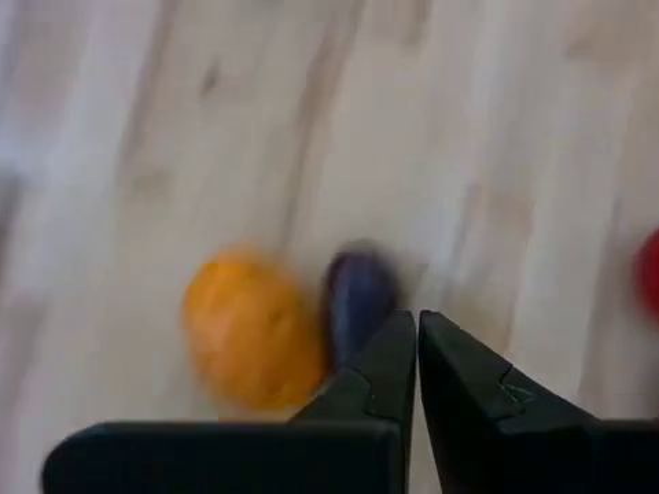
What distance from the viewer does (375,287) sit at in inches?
9.06

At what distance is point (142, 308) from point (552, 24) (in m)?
0.309

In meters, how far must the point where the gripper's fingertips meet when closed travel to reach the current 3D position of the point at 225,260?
0.149

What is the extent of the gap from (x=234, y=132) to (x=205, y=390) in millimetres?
160

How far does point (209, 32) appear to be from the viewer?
0.981 feet

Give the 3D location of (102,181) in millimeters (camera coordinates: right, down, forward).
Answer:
(-145, -42, 301)

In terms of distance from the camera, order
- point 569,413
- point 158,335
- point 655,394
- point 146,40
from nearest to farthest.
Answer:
point 569,413
point 655,394
point 158,335
point 146,40

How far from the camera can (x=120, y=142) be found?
0.990 feet

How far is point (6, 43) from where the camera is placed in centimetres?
32.3

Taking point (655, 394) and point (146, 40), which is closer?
point (655, 394)

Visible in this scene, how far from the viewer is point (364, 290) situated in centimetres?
22.8

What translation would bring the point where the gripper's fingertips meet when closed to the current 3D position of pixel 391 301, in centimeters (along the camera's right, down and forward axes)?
(1.2, 0.9, 12.7)

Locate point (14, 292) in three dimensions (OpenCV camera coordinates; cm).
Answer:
(-20.0, 2.9, 30.3)

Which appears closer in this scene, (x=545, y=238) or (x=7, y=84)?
(x=545, y=238)

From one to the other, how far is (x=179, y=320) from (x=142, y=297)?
28 mm

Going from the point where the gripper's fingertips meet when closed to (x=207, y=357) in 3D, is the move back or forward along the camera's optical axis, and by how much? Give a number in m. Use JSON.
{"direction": "forward", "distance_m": 0.112}

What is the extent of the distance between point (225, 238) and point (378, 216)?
0.312ft

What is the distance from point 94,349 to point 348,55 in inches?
9.56

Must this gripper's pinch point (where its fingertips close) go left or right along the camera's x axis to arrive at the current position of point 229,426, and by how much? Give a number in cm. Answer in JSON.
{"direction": "left", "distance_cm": 3.0}

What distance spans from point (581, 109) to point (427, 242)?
0.404 ft

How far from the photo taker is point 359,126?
27.6cm

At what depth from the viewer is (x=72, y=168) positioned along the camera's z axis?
1.002ft

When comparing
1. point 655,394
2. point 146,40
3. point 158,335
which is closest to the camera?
point 655,394

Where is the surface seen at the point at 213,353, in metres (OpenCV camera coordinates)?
(-0.055, 0.051, 0.219)

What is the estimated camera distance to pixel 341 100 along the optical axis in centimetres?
27.9

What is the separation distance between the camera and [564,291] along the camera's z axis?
0.802 feet
